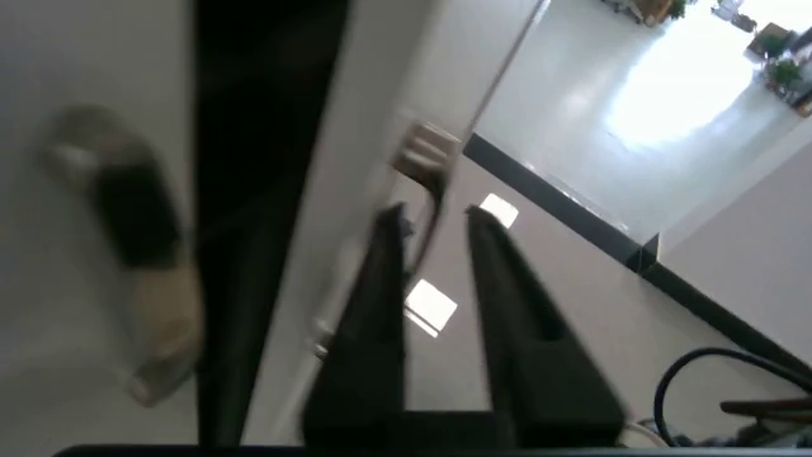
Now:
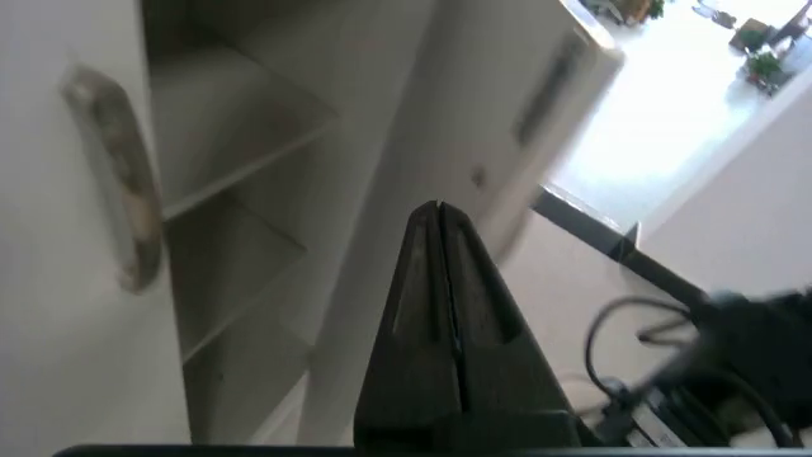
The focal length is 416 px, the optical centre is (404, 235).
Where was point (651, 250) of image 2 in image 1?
[674, 266]
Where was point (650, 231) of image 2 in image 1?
[671, 245]
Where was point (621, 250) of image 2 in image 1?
[639, 261]
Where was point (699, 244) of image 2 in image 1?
[725, 260]
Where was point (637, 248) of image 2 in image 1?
[658, 261]
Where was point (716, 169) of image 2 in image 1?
[750, 183]
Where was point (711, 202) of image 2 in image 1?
[741, 217]
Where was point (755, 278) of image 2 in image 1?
[782, 299]
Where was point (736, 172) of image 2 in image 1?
[772, 187]
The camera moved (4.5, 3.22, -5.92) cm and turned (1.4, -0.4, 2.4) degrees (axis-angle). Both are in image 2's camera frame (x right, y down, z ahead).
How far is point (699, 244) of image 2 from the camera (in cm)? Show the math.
Same point in image 1: (725, 260)
Lens distortion: small
Corrected for the turn = (725, 260) rotated by (-1.4, 0.4, -2.4) degrees = (731, 257)
Parallax in x = 731 - 699 = 32 px
Pixels from centre = 731 - 404 = 327 px
Depth = (focal length * move right - pixels from centre * move ahead) / parallax = (416 * 4.5 - 327 * (-5.92)) / 32 = (1872 - (-1935.84)) / 32 = 3807.84 / 32 = 119.0 cm
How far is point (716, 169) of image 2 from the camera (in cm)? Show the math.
Same point in image 1: (750, 183)
Lens distortion: small
Corrected for the turn = (750, 183) rotated by (-1.4, 0.4, -2.4) degrees = (752, 178)
Parallax in x = 752 - 716 = 36 px
Pixels from centre = 752 - 404 = 348 px
Depth = (focal length * move right - pixels from centre * move ahead) / parallax = (416 * 4.5 - 348 * (-5.92)) / 36 = (1872 - (-2060.16)) / 36 = 3932.16 / 36 = 109.2 cm
